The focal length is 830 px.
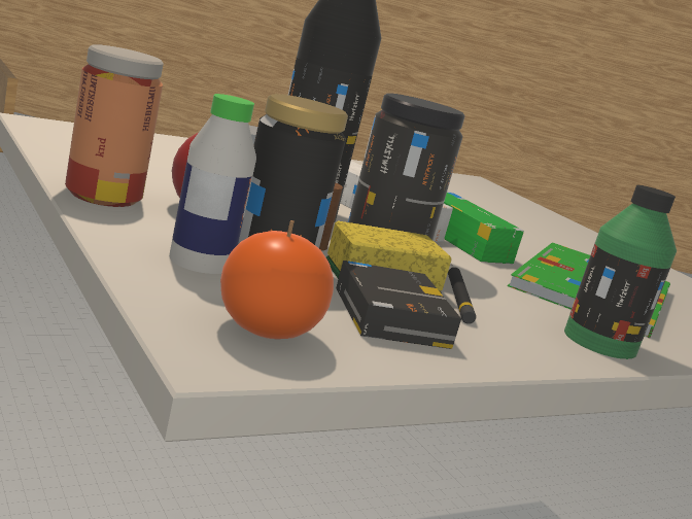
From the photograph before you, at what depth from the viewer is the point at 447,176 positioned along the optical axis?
749 mm

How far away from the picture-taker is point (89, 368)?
1.90 meters

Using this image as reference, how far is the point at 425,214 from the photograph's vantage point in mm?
748

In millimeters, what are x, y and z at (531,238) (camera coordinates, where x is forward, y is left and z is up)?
(999, -222, 25)

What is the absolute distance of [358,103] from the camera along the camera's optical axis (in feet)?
2.62

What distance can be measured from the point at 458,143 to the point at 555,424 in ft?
5.43

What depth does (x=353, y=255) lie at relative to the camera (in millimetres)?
659

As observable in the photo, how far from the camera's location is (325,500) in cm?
163.8

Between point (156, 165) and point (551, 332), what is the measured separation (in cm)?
45.5

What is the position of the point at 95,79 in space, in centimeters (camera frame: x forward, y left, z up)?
(67.6, 20.5, 14.7)

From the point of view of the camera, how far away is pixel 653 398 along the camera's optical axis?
2.141ft

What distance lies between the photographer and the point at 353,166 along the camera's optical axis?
94.9 cm

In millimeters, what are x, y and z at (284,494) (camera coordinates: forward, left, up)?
(1623, 120, -459)

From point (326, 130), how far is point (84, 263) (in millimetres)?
204

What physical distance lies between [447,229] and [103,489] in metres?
0.93

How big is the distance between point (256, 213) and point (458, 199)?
33.7 cm

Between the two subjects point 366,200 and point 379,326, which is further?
point 366,200

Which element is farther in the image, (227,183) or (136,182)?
(136,182)

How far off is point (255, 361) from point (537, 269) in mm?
404

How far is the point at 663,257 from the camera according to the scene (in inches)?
25.25

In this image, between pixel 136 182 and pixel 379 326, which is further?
pixel 136 182
